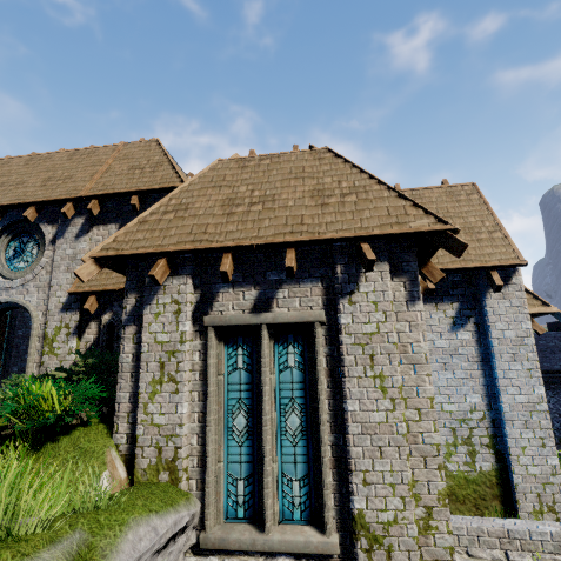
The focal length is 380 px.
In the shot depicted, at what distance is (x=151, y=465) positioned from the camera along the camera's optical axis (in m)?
6.80

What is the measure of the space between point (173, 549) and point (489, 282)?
8.65 meters

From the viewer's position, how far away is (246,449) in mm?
6962

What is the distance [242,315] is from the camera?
7226mm

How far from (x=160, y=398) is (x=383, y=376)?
13.4 ft

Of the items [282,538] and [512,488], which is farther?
[512,488]

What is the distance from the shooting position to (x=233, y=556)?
6.41m

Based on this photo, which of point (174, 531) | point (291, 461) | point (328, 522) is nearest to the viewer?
point (174, 531)

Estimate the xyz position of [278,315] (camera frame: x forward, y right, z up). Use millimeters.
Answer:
(7128, -43, -659)

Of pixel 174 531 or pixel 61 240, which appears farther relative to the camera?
pixel 61 240

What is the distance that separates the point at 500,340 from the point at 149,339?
8.07 m

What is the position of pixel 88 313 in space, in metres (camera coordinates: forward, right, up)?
(10.55, -5.39, -0.92)

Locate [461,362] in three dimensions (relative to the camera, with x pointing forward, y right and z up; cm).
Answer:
(940, 448, -202)

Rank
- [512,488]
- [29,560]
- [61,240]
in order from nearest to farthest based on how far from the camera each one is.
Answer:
[29,560] < [512,488] < [61,240]

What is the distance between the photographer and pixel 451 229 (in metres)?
6.64

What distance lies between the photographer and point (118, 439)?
23.6 feet

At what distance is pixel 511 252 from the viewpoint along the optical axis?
31.2 feet

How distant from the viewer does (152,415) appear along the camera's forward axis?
6995 millimetres

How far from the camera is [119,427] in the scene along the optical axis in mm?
7237

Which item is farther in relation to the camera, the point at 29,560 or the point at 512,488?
the point at 512,488

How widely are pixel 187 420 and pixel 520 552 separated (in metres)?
6.54

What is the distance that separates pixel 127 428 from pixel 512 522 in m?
7.57

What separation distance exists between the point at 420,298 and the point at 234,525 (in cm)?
520
